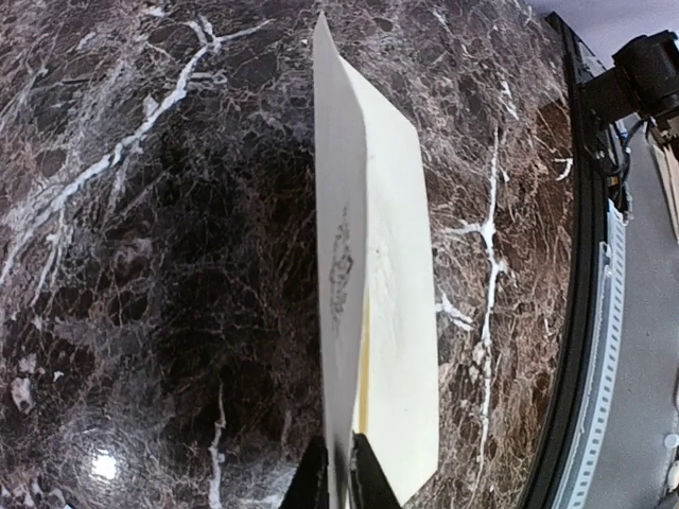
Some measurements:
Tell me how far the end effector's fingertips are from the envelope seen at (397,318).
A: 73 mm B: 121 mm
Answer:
A
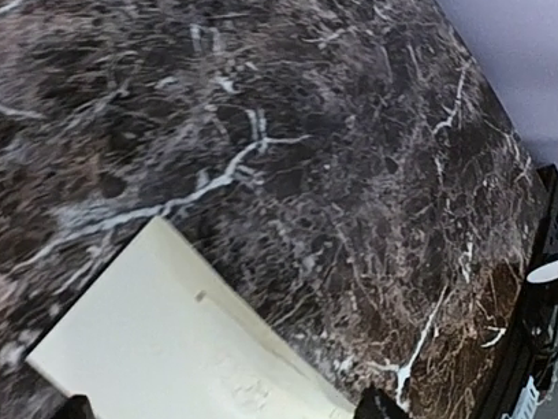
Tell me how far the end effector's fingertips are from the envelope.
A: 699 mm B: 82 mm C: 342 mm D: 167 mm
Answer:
D
